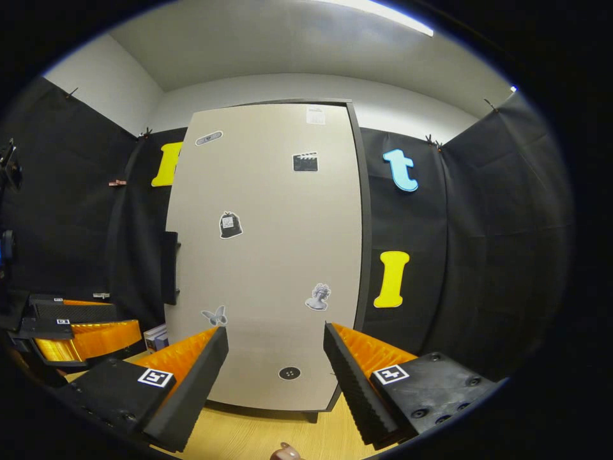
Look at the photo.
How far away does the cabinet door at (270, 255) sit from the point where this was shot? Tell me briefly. 33.8 centimetres from the camera.
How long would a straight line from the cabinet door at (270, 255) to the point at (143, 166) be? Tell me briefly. roughly 112.7 centimetres
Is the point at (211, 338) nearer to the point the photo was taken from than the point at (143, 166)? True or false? True
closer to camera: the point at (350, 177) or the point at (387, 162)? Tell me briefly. The point at (350, 177) sits closer.
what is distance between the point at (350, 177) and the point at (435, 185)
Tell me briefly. approx 99.4 centimetres
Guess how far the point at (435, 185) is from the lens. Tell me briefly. It's 102.8 centimetres away.
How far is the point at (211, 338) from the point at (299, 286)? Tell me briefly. 22.3 centimetres or so.
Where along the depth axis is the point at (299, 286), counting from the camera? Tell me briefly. It's 32.9 centimetres away.
